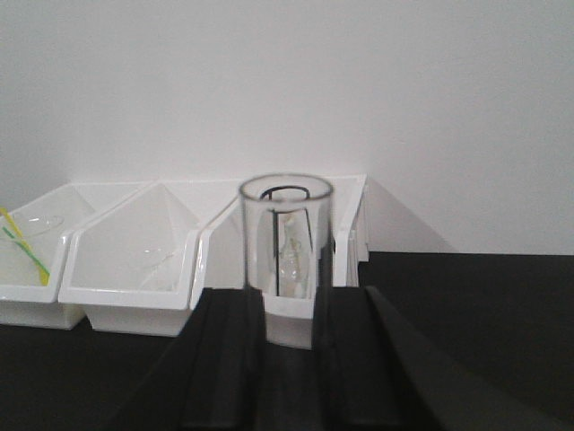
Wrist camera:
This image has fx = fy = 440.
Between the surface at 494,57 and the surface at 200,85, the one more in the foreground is the surface at 494,57.
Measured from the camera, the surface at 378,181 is 59.1 cm away.
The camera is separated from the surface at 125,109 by 64.6 cm.
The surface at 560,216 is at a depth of 54.9 cm.
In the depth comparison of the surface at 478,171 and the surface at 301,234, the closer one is the surface at 301,234.
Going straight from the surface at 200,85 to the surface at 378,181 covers 27.3 cm.
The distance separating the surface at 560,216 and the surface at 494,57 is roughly 21.2 cm.
